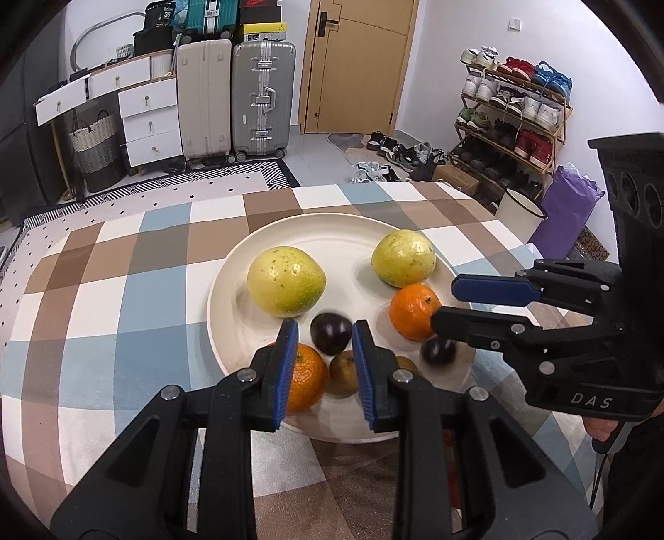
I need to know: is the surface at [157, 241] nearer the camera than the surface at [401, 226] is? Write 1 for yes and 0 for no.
1
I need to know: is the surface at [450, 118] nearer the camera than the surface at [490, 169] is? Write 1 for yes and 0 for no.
0
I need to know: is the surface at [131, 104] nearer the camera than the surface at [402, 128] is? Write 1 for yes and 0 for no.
1
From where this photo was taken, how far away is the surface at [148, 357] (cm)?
14.2
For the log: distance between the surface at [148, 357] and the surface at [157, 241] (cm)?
13.1
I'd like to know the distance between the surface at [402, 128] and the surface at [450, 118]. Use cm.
62.2
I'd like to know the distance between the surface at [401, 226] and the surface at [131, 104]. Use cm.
146.6
